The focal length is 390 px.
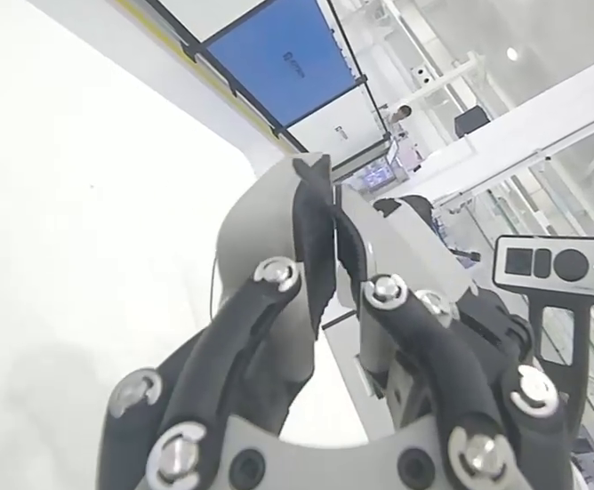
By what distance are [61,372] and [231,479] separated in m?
0.256

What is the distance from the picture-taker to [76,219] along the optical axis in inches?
13.18

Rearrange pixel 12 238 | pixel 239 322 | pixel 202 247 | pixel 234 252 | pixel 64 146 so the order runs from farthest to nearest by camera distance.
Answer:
1. pixel 202 247
2. pixel 64 146
3. pixel 12 238
4. pixel 234 252
5. pixel 239 322

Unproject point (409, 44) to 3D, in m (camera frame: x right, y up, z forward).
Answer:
(1.418, 2.540, 4.428)

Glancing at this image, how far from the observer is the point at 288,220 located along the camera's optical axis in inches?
4.06

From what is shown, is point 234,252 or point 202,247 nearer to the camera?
point 234,252

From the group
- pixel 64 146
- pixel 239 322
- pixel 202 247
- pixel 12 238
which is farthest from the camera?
pixel 202 247

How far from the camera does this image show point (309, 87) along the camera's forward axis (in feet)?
7.914

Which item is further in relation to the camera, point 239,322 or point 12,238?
point 12,238

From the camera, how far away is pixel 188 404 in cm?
7.5

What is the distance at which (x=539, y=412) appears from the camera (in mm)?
70

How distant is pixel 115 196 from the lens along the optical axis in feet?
1.263

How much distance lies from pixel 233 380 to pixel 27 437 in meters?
0.231

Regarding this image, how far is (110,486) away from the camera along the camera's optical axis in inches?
2.90

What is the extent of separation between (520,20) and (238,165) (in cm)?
412.8

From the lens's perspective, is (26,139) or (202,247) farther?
(202,247)

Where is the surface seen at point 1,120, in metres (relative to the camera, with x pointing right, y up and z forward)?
(-0.218, 0.097, 0.295)

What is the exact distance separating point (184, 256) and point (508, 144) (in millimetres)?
2682

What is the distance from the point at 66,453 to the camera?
0.891ft

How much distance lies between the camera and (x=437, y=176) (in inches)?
109.54

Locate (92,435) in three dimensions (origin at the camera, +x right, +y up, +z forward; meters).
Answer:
(-0.126, -0.111, 0.291)

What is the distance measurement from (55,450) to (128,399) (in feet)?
0.752

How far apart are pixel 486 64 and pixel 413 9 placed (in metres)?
1.148
